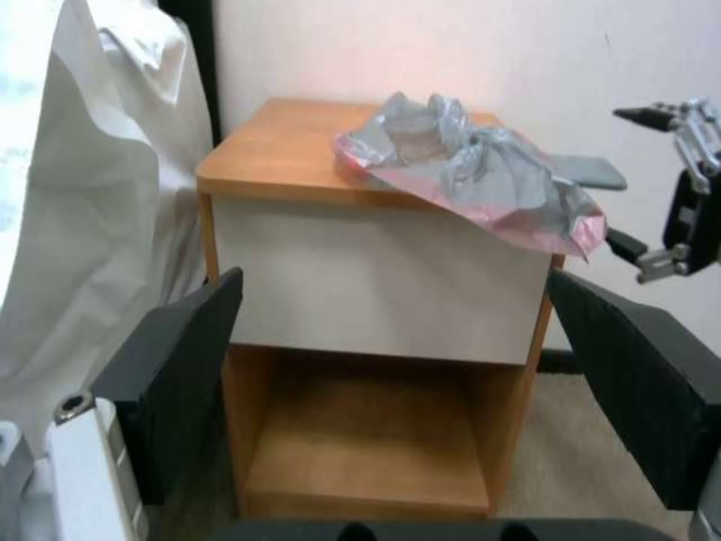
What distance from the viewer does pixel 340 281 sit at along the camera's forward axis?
15.80 inches

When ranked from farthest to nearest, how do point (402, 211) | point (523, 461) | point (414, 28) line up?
point (523, 461), point (414, 28), point (402, 211)

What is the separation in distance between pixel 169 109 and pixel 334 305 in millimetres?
266

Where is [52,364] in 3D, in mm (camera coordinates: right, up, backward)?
(-193, -45, -226)

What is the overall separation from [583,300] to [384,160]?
23.8 cm

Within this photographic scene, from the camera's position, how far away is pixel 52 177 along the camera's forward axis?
0.19 metres

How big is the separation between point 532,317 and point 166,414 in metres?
0.41

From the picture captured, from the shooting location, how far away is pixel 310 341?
43.3 centimetres

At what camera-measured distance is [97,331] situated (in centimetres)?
25.6

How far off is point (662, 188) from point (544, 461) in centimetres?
44.9

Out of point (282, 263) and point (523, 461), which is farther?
point (523, 461)

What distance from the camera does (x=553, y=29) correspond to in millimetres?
599

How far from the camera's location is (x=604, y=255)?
0.74 metres

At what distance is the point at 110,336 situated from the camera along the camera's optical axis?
10.65 inches

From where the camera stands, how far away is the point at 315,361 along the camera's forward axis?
0.74m

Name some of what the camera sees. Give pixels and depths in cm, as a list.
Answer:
- table (301, 150): 42.8 cm
- bag (472, 164): 30.7 cm

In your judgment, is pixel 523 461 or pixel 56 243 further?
pixel 523 461

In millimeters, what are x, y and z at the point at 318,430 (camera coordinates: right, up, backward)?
(-75, -207, -628)
